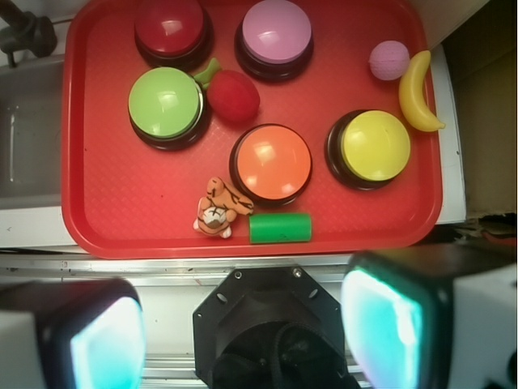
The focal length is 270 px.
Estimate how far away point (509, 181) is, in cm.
25.5
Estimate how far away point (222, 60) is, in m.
0.295
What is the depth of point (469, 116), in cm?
30.0
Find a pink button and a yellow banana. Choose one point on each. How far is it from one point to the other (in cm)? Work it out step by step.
Pink button: at (277, 33), depth ≈ 26.5 cm
Yellow banana: at (418, 91), depth ≈ 27.3 cm
Gap in the image plane ≈ 16.1 cm
Depth gap = 27.3 - 26.5 = 0.8 cm
Total distance = √(gap in the image plane² + depth gap²) = √(16.1² + 0.8²) = 16.1 cm
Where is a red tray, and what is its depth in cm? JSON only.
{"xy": [104, 211], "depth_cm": 28.9}
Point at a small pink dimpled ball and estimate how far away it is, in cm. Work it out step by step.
Pixel: (389, 60)
Opposite edges: (369, 60), (409, 60)
Apparent span = 409 - 369 = 40 px
True span ≈ 4.1 cm
Depth = focal length × true span / apparent span = 270 × 4.1 / 40 = 27.7 cm
